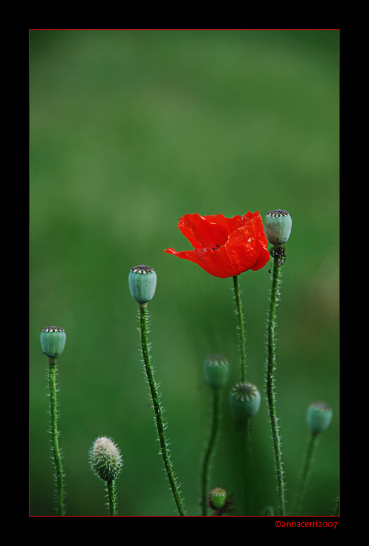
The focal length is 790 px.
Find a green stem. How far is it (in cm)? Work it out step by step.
Pixel: (272, 386)
Edges: (275, 256), (281, 515)
Size in the image = sqrt((281 - 275)^2 + (515 - 256)^2) = 259 px
Physical size: about 13.8 cm
Distance = focal length * physical size / size in the image = 790 * 13.8 / 259 = 42.1 cm
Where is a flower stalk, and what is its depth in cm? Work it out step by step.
Pixel: (157, 407)
Edges: (139, 305), (181, 514)
Size in the image = sqrt((181 - 139)^2 + (514 - 305)^2) = 213 px
Physical size: about 11.2 cm
Distance = focal length * physical size / size in the image = 790 * 11.2 / 213 = 41.5 cm
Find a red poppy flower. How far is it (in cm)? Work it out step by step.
Pixel: (225, 242)
Edges: (165, 250), (266, 247)
Size in the image = sqrt((266 - 165)^2 + (250 - 247)^2) = 101 px
Physical size: about 5.6 cm
Distance = focal length * physical size / size in the image = 790 * 5.6 / 101 = 43.8 cm
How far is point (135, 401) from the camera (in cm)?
68.3
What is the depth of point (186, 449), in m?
0.64
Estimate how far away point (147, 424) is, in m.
0.66
